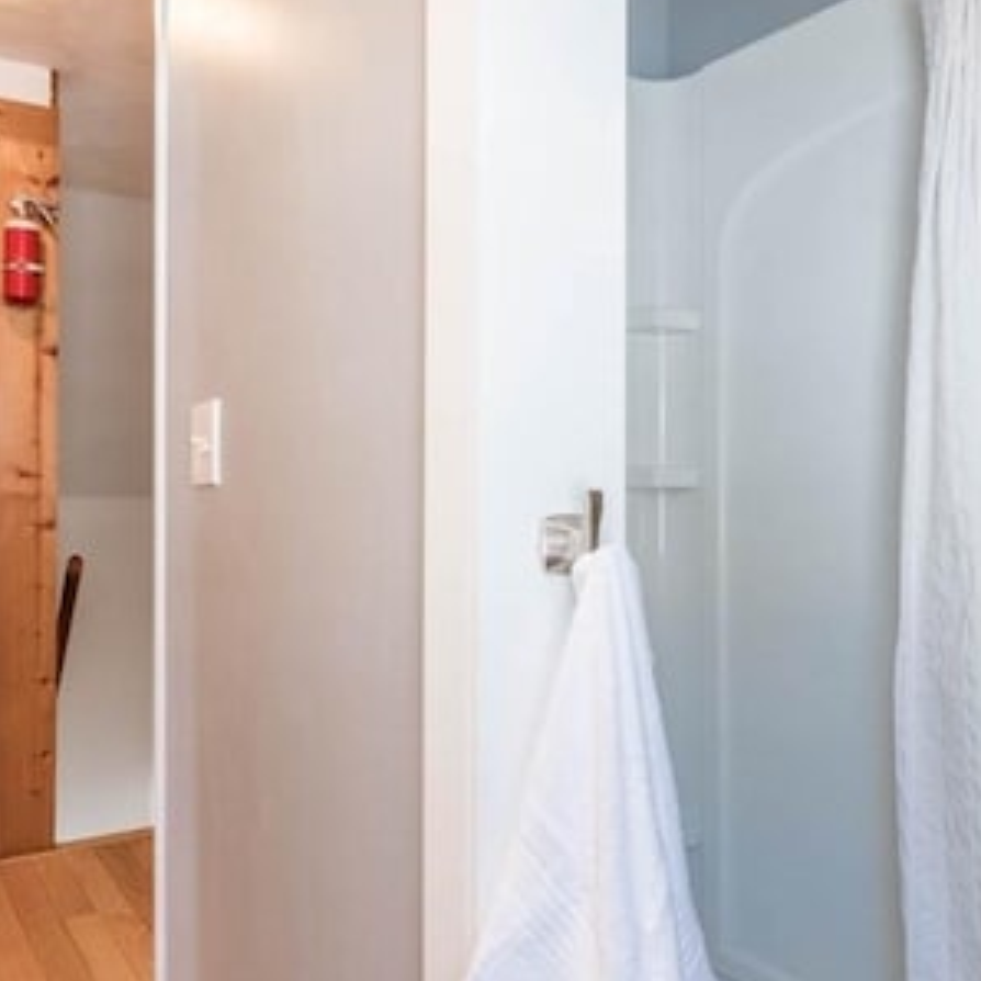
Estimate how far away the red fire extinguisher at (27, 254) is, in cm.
279.3
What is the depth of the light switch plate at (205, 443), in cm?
144.3
